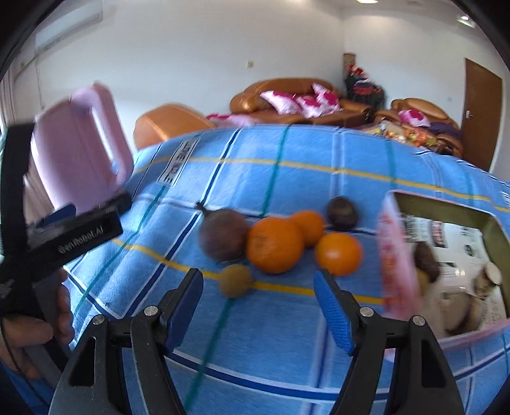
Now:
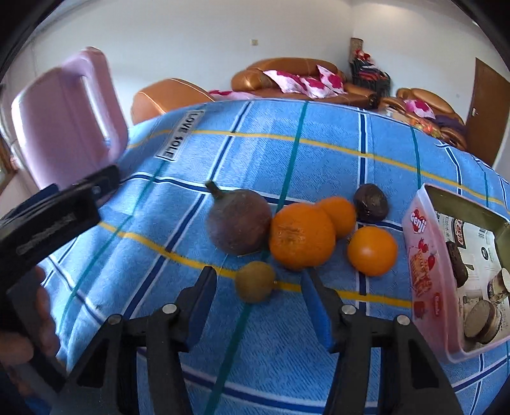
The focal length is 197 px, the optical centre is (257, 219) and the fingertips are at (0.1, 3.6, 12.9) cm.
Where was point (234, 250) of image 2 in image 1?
[218, 257]
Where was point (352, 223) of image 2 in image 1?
[321, 232]
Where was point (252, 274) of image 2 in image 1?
[231, 275]
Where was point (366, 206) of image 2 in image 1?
[334, 217]
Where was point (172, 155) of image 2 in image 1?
[172, 181]
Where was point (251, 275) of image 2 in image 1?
[231, 277]
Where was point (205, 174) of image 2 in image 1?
[199, 196]
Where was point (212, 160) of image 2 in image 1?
[205, 184]
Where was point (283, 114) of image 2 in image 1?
[266, 140]
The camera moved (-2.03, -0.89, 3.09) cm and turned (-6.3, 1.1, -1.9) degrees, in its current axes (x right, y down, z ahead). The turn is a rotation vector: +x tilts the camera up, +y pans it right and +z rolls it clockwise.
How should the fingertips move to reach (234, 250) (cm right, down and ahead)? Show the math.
In image 1: (218, 257)
Lens distortion: too large to triangulate
Estimated depth ≈ 13.1 cm
Right of the camera = (x − centre x) × depth / focal length = (234 − 257) × 13.1 / 197 = -1.5 cm
Down from the camera = (y − centre y) × depth / focal length = (250 − 219) × 13.1 / 197 = 2.1 cm
Offset = (right, down, depth) − fingertips = (-1.5, 2.1, 13.1) − (0.1, 3.6, 12.9) = (-1.6, -1.5, 0.2) cm
Would the fingertips close on that exact spot? maybe
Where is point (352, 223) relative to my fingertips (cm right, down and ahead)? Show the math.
In image 1: (321, 232)
Lens distortion: too large to triangulate
Estimated depth ≈ 13.8 cm
Right of the camera ≈ 7.3 cm
Down from the camera ≈ 0.3 cm
Offset = (right, down, depth) − fingertips = (7.3, 0.3, 13.8) − (0.1, 3.6, 12.9) = (7.2, -3.3, 0.9) cm
Would the fingertips close on that exact spot? no
